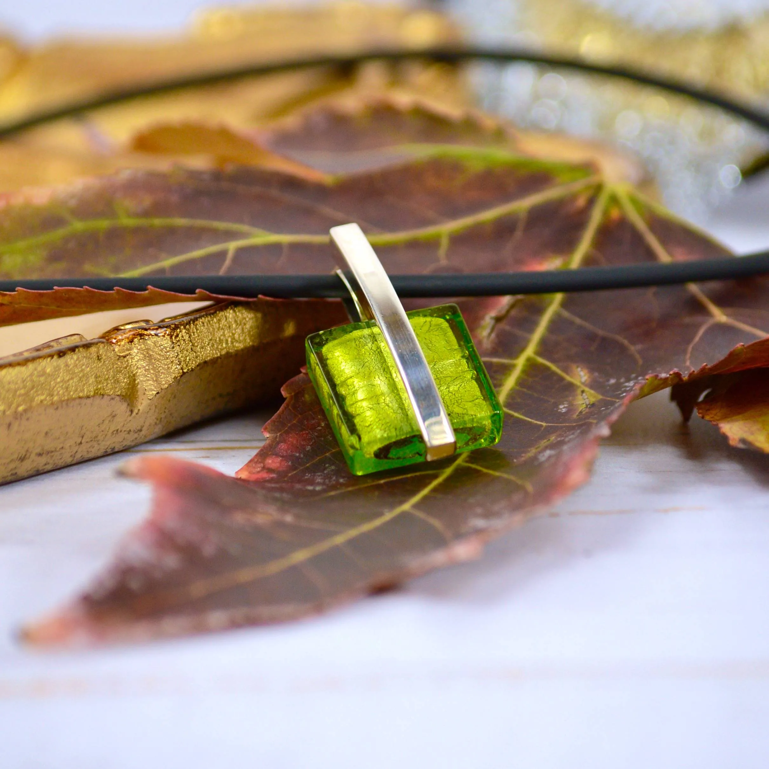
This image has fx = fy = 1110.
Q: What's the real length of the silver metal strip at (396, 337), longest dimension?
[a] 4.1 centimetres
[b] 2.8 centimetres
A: b
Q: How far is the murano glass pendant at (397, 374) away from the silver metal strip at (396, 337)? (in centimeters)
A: 0.4 centimetres
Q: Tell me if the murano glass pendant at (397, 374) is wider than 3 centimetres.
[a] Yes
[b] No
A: b
